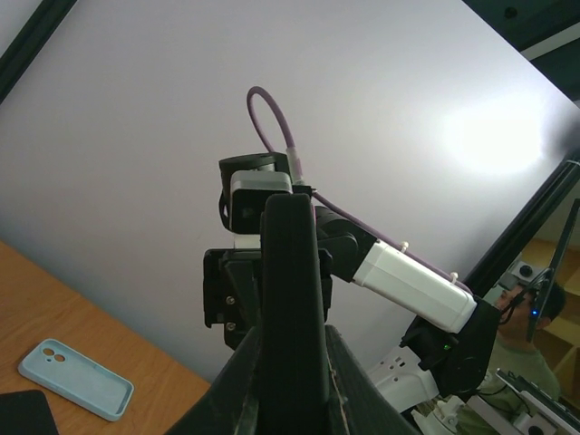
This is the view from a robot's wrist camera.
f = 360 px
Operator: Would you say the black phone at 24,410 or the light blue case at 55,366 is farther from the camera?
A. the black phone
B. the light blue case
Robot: B. the light blue case
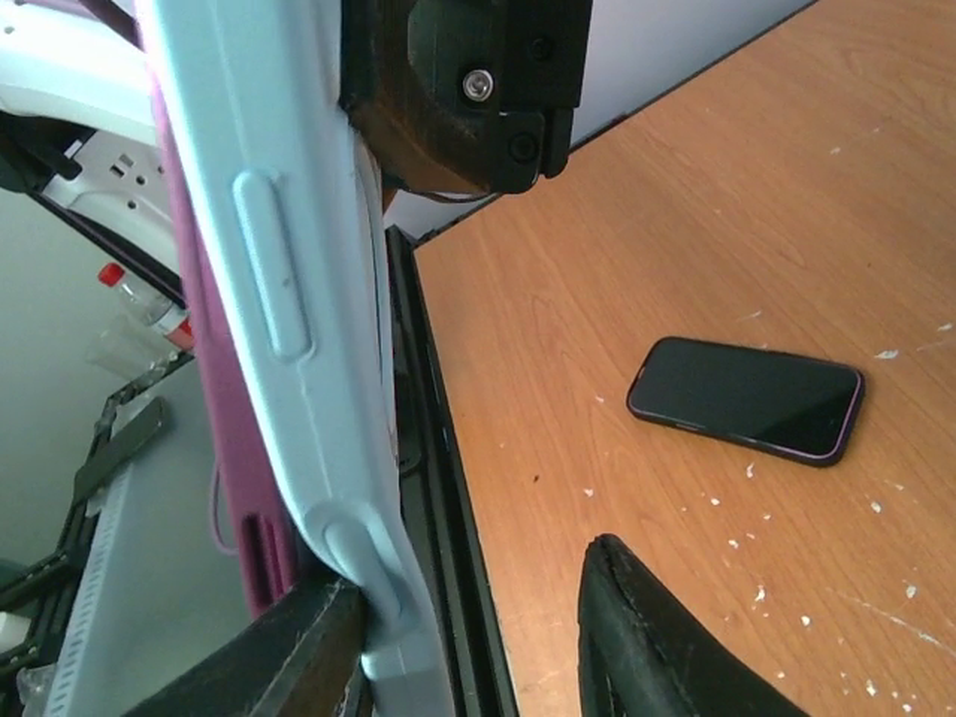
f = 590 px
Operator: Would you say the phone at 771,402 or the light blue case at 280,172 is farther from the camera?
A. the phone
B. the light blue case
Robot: A. the phone
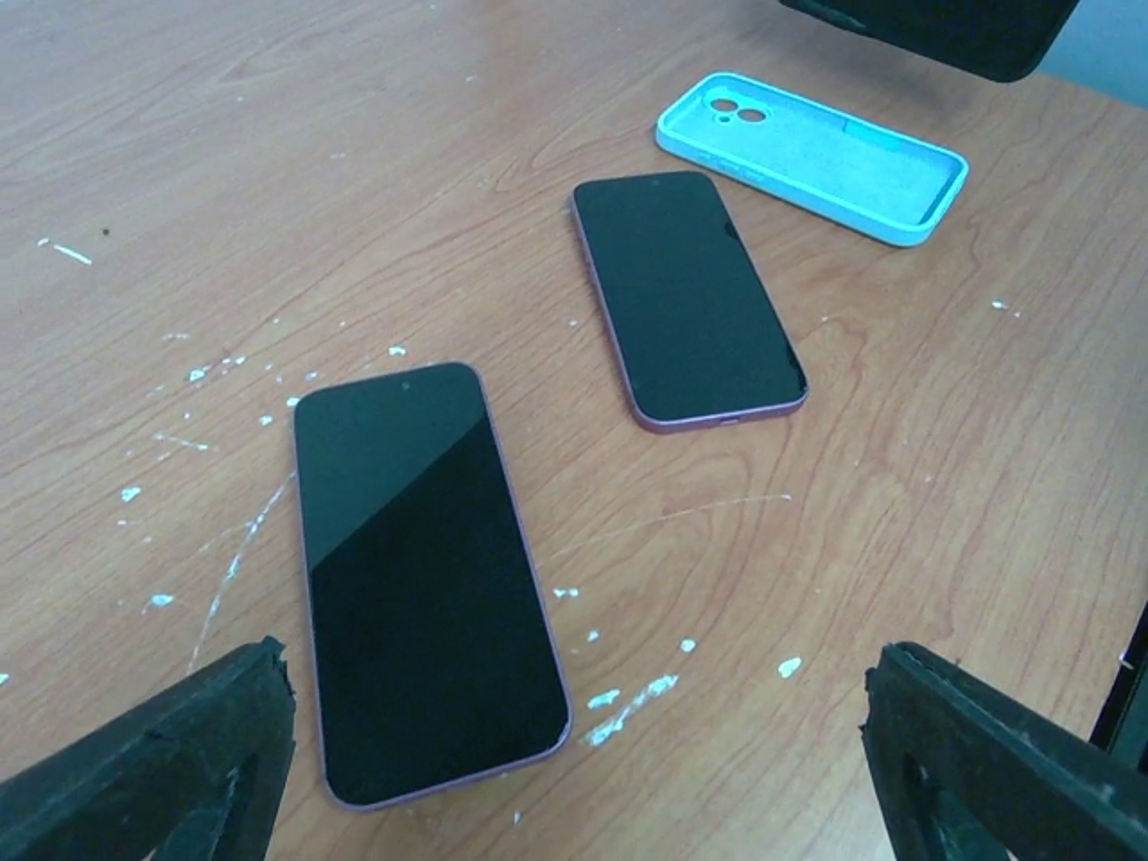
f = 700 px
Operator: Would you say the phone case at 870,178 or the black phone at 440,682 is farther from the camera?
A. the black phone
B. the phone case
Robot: B. the phone case
